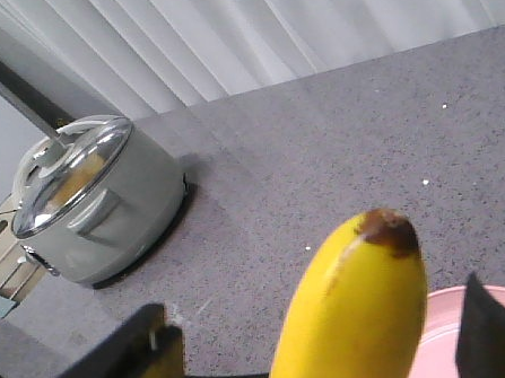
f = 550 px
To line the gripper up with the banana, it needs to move 0.9 centimetres right.
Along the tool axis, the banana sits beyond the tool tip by 0.8 centimetres.
